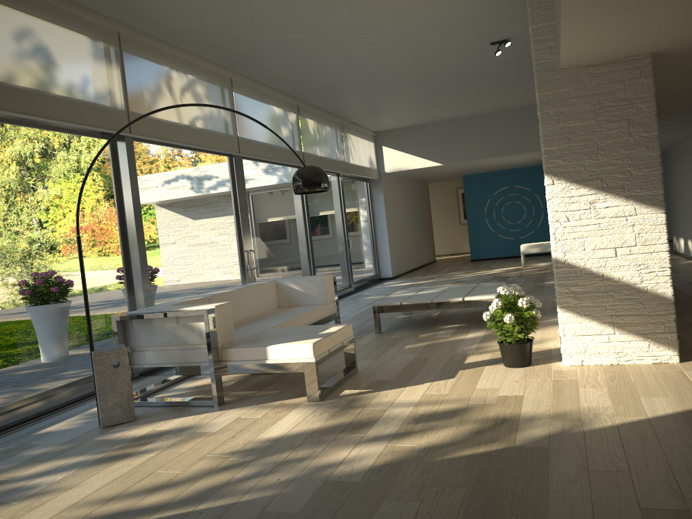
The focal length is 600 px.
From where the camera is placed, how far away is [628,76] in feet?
12.4

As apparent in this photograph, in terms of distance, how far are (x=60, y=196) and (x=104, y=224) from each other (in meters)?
0.48

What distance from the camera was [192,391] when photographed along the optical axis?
4.43m

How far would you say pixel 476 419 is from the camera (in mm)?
3121

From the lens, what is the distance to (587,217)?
3904 mm

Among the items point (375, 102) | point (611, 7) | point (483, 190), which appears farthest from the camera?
point (483, 190)

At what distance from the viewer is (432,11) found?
5.70 meters

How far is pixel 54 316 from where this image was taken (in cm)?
441

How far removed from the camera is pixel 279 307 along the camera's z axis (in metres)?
6.06

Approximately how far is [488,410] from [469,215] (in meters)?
12.3

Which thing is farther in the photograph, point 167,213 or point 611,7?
point 167,213

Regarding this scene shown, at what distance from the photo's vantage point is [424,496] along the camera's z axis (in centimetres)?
231

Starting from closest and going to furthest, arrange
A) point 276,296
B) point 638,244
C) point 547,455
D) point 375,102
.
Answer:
point 547,455 < point 638,244 < point 276,296 < point 375,102

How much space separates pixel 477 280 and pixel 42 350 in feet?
24.5

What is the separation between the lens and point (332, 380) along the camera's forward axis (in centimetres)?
416

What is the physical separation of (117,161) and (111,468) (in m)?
2.98

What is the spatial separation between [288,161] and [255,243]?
4.92ft

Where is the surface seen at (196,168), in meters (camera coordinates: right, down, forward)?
(-1.54, -0.86, 6.18)

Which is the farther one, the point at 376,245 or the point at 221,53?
the point at 376,245

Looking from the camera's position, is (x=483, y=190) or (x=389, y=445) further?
(x=483, y=190)

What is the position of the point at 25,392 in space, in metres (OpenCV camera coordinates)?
(-2.21, 0.97, 4.12)

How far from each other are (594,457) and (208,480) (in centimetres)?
168

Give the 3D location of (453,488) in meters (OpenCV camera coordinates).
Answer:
(0.42, 0.93, 2.34)
